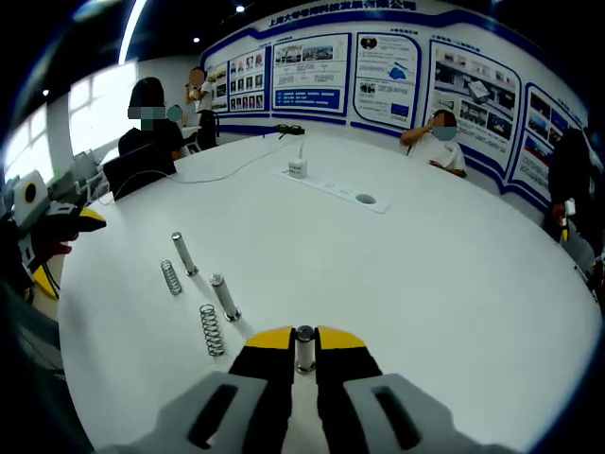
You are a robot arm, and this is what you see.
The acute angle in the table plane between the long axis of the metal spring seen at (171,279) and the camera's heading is 45°.
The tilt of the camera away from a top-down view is 54°.
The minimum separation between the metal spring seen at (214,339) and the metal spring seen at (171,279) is 1.3 in.
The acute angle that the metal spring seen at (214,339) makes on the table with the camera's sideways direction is 65°.
